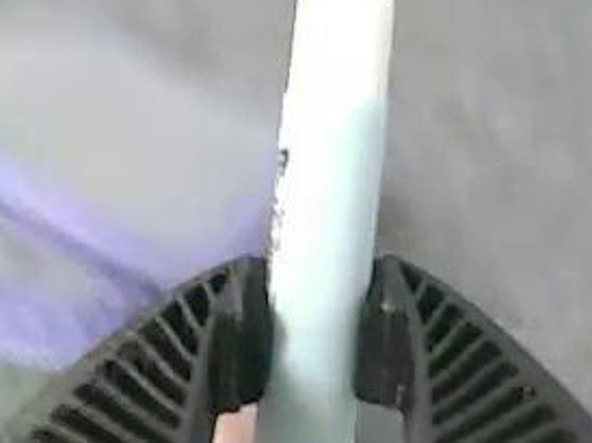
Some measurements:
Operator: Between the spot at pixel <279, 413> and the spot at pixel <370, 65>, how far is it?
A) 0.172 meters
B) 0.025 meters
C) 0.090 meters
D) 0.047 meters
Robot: D
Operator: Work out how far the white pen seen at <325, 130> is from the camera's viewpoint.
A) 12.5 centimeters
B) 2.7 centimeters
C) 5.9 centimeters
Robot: A
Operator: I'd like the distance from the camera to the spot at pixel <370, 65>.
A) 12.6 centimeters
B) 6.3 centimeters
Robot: A
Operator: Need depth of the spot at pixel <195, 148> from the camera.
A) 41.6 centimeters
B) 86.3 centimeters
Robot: A
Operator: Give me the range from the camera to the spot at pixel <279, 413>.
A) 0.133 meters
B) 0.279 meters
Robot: A
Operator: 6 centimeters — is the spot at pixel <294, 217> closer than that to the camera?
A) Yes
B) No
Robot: B
